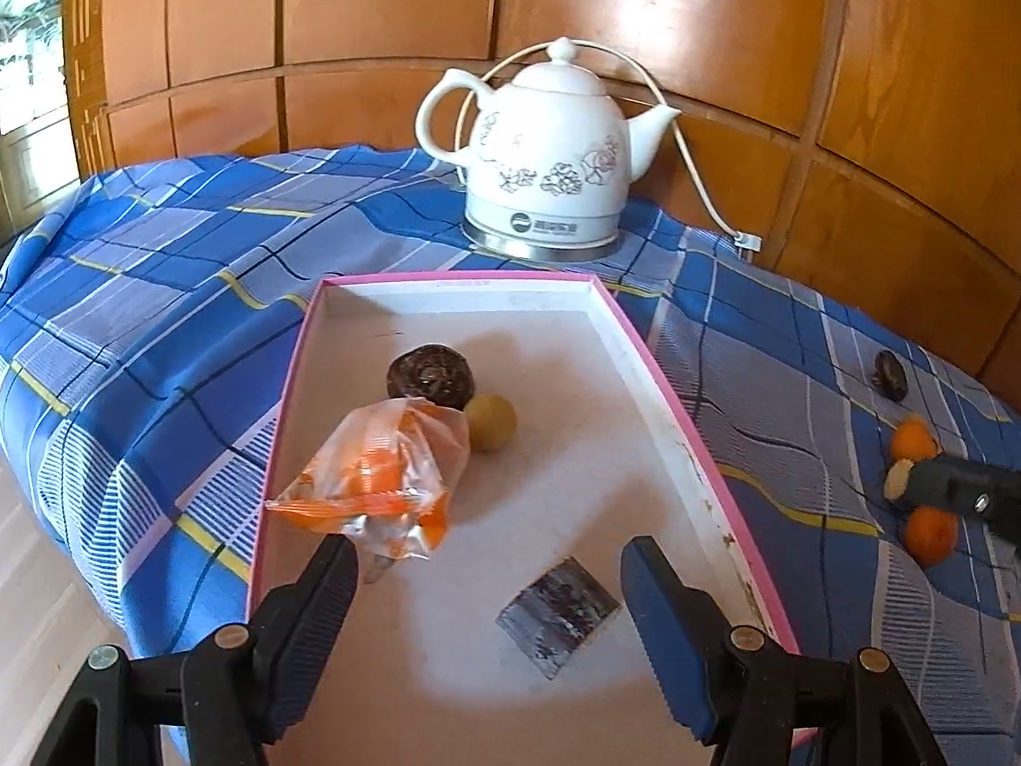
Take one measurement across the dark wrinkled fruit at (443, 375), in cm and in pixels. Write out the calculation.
Physical size ≈ 4.4 cm
Edge pixels: (389, 365), (474, 382)
Apparent size = √((474 − 389)² + (382 − 365)²) = 87 px
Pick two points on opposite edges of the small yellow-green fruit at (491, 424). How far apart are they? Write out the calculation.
Physical size ≈ 2.9 cm
Edge pixels: (485, 393), (498, 452)
Apparent size = √((498 − 485)² + (452 − 393)²) = 60 px
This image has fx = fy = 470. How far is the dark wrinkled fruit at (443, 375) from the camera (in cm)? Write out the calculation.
Distance from the camera = focal length × physical size ÷ apparent size = 470 × 4.4 ÷ 87 = 23.8 cm
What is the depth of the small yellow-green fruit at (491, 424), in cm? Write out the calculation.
Distance from the camera = focal length × physical size ÷ apparent size = 470 × 2.9 ÷ 60 = 22.7 cm
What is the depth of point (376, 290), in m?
0.301
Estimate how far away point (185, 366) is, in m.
0.262
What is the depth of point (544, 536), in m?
0.198
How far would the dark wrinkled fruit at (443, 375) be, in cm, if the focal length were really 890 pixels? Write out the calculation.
Distance from the camera = focal length × physical size ÷ apparent size = 890 × 4.4 ÷ 87 = 45.0 cm
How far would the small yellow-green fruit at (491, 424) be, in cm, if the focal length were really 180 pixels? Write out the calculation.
Distance from the camera = focal length × physical size ÷ apparent size = 180 × 2.9 ÷ 60 = 8.7 cm
